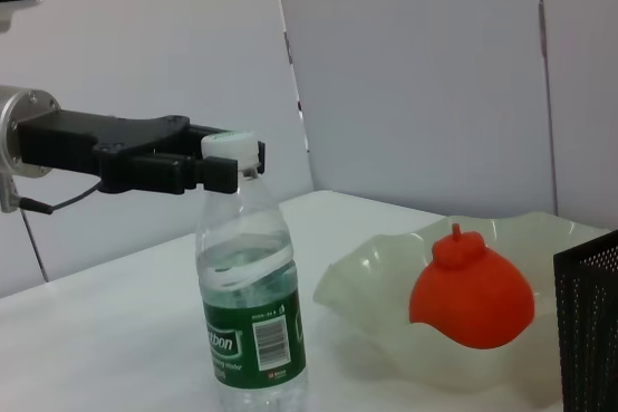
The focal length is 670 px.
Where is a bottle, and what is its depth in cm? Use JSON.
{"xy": [244, 248], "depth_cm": 39.2}
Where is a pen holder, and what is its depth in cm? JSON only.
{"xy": [587, 268], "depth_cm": 32.3}
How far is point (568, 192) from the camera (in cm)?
65.7
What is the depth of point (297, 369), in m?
0.420
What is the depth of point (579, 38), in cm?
58.9
